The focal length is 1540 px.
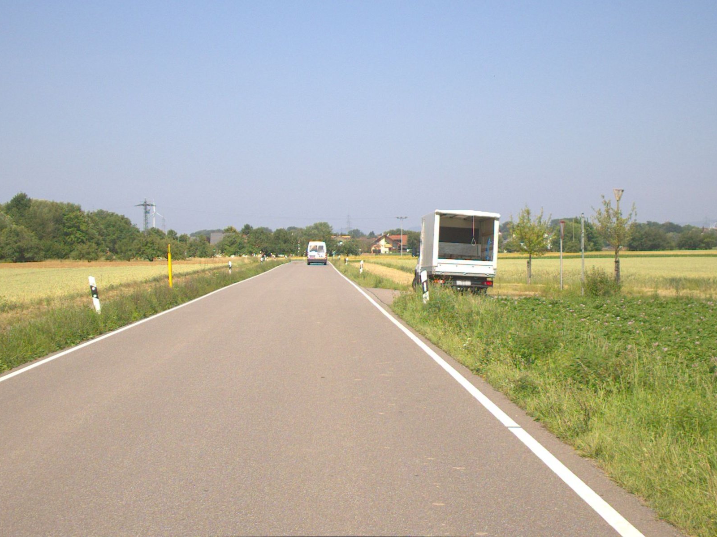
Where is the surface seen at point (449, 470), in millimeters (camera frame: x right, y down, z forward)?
(606, 1343, 10278)

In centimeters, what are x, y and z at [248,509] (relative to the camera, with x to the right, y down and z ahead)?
(-63, 135, 869)

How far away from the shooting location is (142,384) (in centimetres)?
1684

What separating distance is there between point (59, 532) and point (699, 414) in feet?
16.6

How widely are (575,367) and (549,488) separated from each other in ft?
22.5

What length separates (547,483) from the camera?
983cm

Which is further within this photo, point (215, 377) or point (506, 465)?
point (215, 377)

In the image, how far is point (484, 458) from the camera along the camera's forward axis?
35.8ft

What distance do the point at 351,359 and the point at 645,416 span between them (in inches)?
324

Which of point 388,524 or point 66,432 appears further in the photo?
point 66,432

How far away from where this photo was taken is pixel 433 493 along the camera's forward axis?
942cm

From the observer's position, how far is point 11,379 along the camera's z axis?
18.3 meters

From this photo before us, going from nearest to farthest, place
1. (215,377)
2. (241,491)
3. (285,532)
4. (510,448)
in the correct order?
(285,532) → (241,491) → (510,448) → (215,377)

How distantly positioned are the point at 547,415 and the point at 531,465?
2.90m

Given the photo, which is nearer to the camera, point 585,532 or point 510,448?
point 585,532

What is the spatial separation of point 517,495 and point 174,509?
214 centimetres

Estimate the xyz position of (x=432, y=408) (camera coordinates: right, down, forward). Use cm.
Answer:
(68, 128, 1413)

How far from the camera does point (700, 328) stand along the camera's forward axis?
92.0 feet

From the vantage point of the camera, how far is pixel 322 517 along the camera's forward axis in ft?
27.9

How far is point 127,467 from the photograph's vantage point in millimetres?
10471

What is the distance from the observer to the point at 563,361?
55.2ft

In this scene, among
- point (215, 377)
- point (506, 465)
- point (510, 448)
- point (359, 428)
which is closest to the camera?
point (506, 465)

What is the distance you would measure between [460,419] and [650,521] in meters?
4.94
